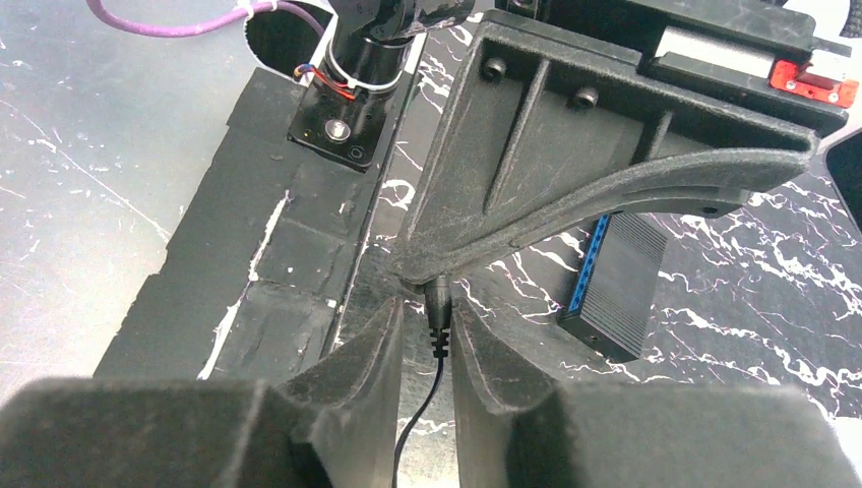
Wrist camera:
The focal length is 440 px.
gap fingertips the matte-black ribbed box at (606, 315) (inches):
10.5
